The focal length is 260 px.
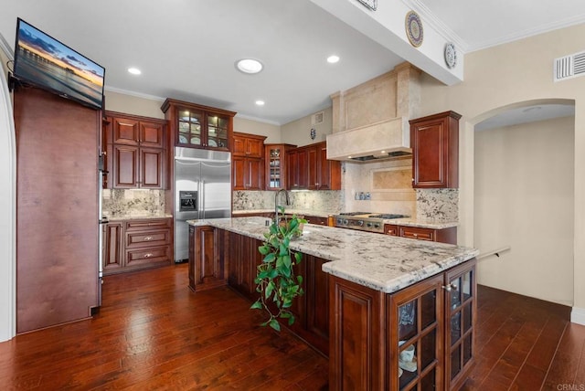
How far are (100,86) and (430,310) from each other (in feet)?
11.2

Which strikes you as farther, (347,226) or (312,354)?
(347,226)

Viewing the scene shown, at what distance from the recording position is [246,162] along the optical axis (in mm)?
5914

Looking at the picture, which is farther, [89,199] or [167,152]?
[167,152]

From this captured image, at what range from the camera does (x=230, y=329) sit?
2365mm

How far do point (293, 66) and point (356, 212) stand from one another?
2.71 meters

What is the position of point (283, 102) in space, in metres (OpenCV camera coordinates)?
(-0.18, -1.89, 5.24)

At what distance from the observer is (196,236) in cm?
328

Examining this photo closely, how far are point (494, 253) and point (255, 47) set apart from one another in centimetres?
442

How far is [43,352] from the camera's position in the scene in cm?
204

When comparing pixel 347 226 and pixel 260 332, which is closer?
pixel 260 332

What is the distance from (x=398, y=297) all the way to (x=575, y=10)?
11.4 feet

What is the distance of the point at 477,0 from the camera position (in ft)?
8.00

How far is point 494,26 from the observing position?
9.28ft

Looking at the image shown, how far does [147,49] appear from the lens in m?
3.28

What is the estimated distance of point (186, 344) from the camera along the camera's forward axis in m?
2.12

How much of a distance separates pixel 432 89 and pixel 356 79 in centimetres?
116

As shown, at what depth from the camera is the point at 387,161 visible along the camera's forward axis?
4555mm

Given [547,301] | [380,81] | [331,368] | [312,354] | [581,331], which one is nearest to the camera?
[331,368]

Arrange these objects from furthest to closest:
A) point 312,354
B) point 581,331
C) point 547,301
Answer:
point 547,301
point 581,331
point 312,354

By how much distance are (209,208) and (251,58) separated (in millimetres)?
2776

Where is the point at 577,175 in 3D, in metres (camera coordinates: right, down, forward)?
(2.87, -0.20, 2.60)

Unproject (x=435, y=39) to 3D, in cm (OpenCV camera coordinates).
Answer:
(157, -171, 282)
